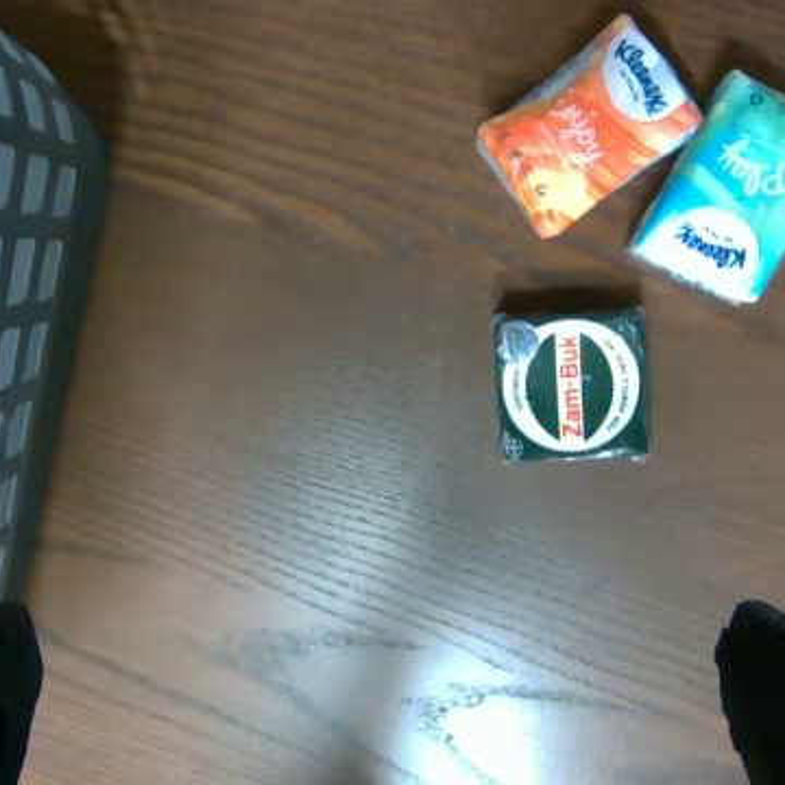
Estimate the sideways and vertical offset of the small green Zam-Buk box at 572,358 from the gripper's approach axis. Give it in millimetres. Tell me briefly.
Move 83 millimetres right and 44 millimetres down.

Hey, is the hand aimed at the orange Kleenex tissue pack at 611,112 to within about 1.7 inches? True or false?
false

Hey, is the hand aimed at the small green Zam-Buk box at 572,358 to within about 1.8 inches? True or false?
false

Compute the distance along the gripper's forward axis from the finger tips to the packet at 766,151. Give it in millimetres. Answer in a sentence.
Measured along the approach axis, the fingertips are short of the packet at 766,151 by 206 millimetres.

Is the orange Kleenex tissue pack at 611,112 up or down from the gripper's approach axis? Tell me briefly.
Move up.

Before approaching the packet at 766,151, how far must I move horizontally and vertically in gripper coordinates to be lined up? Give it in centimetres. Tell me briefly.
Move the gripper 14.8 centimetres right and 3.7 centimetres up.

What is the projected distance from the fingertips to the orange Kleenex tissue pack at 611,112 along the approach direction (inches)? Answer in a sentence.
Along where the gripper points, the separation between its tips and the orange Kleenex tissue pack at 611,112 is 8.6 inches.

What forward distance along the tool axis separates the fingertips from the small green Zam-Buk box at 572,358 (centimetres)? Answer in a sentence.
Measured along the approach axis, the fingertips are short of the small green Zam-Buk box at 572,358 by 19.8 centimetres.

